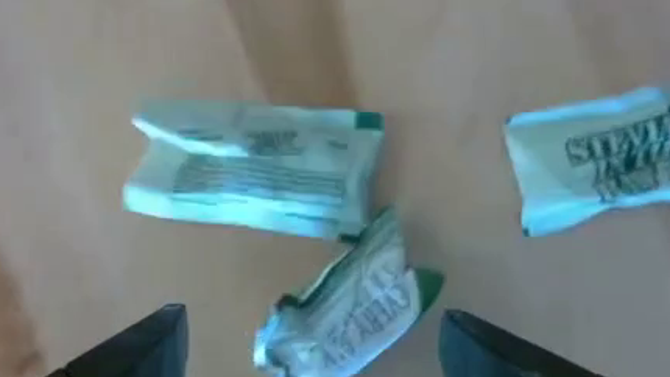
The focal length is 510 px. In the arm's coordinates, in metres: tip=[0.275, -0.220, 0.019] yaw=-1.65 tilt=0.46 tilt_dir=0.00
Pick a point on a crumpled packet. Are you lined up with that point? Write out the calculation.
Crumpled packet: at (349, 313)
Spot straight below the gripper: (320, 332)
Gap right in the picture ≈ 0.007 m
Gap up in the picture ≈ 0.005 m
Picture right, in the arm's axes = (cos(yaw), sin(yaw)) = (cos(-1.65), sin(-1.65)) = (-0.079, -0.997)
Picture up, in the arm's axes = (-sin(yaw), cos(yaw)) = (0.997, -0.079)
Move = gap right * picture right + gap up * picture up = 0.007 * (-0.079, -0.997) + 0.005 * (0.997, -0.079) = (0.004, -0.007) m
Goal = tip + move = (0.275, -0.220) + (0.004, -0.007) = (0.279, -0.227) m
Distance to move = sqrt(0.004^2 + (-0.007)^2) = 0.008 m
Lined up (within 0.02 m)? 0.008 < 0.02, so yes
